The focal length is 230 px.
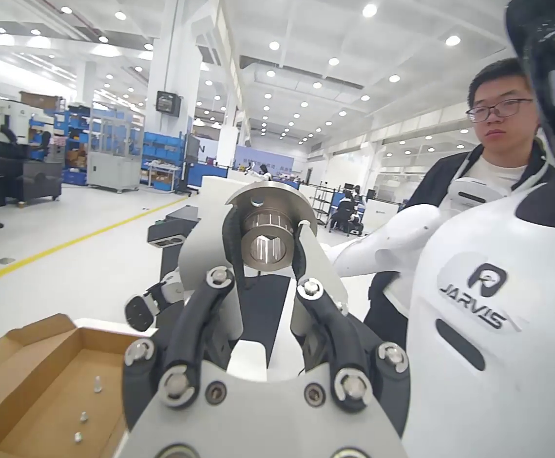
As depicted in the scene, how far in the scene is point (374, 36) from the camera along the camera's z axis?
5118 mm

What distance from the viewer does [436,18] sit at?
4313mm

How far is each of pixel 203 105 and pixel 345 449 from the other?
878.9cm

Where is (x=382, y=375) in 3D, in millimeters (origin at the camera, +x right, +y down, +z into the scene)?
(32, 44, 69)

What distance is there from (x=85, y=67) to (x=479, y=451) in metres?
9.27

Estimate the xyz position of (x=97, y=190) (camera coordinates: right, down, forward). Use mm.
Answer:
(-4239, -906, 5155)

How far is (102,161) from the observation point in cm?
503.7

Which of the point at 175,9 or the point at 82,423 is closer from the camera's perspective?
the point at 82,423

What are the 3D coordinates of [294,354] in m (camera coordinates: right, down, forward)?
(0.126, 0.949, 1.746)

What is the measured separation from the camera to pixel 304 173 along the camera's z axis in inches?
308.79

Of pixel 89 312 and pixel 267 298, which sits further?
pixel 89 312

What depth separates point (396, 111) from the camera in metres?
7.30

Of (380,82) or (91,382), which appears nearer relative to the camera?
(91,382)

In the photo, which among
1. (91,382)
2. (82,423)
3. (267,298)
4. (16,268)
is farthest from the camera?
(16,268)

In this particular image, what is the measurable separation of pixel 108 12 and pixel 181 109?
3.04 metres

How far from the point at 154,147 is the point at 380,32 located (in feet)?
19.26

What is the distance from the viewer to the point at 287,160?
302.88 inches

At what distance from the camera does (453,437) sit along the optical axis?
0.759ft

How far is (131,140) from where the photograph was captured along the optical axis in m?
5.32

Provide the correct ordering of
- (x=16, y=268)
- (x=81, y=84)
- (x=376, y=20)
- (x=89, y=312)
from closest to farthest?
(x=89, y=312), (x=16, y=268), (x=376, y=20), (x=81, y=84)

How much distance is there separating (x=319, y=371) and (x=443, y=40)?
23.484ft

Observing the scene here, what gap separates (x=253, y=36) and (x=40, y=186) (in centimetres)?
597.3

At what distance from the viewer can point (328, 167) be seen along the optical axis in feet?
25.92
